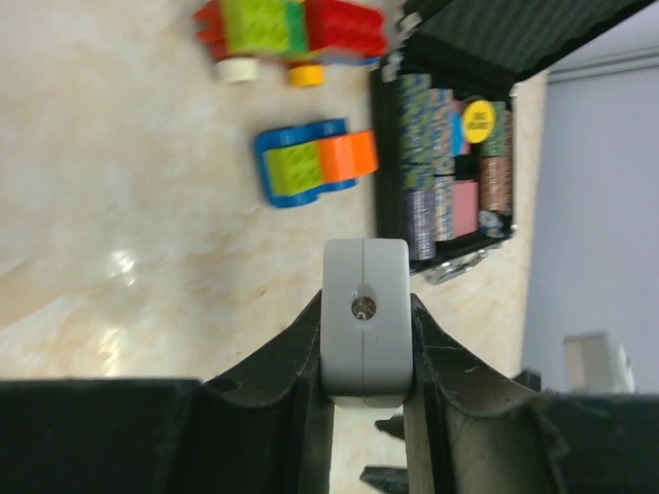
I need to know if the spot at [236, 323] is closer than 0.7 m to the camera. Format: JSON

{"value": true}

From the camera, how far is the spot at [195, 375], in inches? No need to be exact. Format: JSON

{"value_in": 12}

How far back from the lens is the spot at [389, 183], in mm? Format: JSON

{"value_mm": 416}

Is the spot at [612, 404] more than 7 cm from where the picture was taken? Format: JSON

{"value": false}

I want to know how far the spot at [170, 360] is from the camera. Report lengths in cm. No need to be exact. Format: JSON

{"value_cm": 29}

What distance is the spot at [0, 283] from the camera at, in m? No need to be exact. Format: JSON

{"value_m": 0.23}

